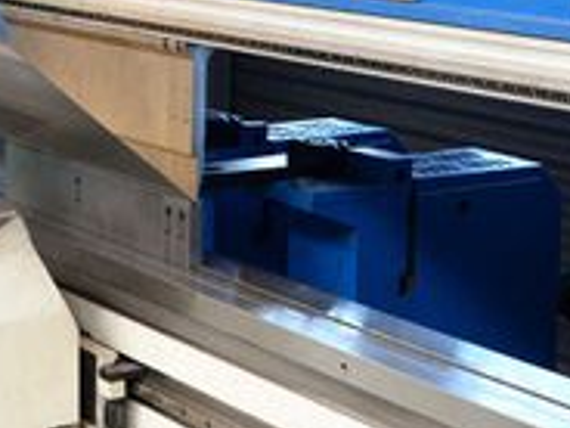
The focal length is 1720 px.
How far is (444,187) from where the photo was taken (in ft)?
7.49

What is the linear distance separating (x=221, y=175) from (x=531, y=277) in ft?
1.58

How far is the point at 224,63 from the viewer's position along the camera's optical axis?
5.23m

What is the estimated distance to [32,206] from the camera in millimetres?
2407

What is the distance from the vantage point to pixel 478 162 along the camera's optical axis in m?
2.44

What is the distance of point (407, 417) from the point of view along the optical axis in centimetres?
162

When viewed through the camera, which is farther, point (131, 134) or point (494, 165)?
point (494, 165)

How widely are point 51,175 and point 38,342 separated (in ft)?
1.39

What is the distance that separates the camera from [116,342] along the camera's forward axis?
6.66ft

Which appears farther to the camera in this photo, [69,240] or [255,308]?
[69,240]

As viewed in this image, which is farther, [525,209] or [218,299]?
[525,209]

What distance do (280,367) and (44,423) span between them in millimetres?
369

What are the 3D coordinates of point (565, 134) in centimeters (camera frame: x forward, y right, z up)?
(455, 74, 21)

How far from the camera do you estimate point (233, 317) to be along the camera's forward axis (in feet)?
6.12

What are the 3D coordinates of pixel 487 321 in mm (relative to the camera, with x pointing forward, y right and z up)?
(2357, 276, -146)

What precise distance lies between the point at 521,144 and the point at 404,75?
315 centimetres

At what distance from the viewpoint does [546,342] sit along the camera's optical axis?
2.43 meters

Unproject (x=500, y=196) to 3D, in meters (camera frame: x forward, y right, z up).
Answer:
(2.36, 0.29, 0.02)

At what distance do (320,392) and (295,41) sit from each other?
1.14ft

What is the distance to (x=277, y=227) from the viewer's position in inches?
88.1

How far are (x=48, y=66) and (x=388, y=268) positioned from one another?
0.51 metres
